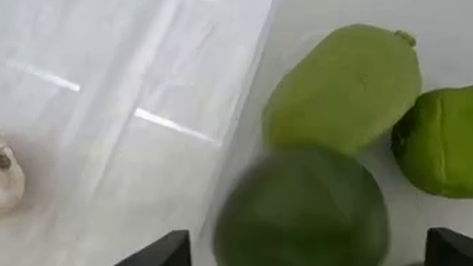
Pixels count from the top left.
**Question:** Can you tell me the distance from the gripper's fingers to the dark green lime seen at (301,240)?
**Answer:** approximately 0.4 in

